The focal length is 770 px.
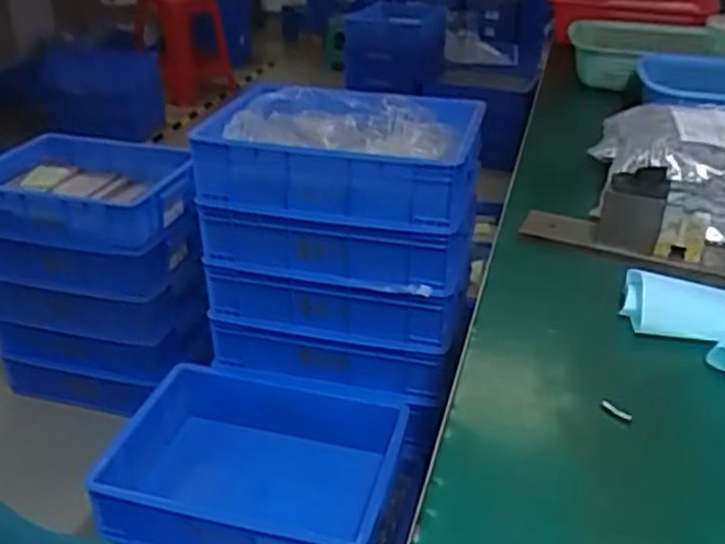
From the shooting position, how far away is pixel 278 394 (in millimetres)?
1287

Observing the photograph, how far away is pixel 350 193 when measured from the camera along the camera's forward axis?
1106 millimetres

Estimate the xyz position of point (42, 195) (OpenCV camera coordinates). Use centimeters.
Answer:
(-59.8, -14.2, 143.0)

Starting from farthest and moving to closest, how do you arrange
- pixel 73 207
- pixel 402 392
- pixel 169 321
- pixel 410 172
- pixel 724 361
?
pixel 169 321 > pixel 73 207 > pixel 402 392 > pixel 410 172 > pixel 724 361

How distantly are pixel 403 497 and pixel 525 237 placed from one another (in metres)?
0.615

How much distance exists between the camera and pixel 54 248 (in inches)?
57.72

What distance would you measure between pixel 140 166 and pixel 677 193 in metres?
1.205

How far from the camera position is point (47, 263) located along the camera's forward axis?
4.884ft

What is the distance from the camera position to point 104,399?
1.640m

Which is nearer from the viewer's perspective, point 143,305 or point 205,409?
point 205,409

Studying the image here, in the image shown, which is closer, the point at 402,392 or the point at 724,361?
the point at 724,361

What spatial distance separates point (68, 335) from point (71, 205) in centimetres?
30.0

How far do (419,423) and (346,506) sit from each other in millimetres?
190

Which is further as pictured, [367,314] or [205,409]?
[205,409]

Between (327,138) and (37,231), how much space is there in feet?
2.058

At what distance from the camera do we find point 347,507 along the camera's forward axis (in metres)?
1.271

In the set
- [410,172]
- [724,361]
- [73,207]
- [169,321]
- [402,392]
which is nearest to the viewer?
[724,361]

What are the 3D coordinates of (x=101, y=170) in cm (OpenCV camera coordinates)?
(-56.4, -22.0, 165.7)

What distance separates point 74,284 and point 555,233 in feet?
3.419

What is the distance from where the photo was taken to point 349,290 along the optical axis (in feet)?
3.795

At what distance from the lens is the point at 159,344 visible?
60.99 inches

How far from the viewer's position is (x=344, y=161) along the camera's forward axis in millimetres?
1086

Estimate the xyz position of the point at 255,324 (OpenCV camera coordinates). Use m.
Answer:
(-0.173, 0.084, 1.238)
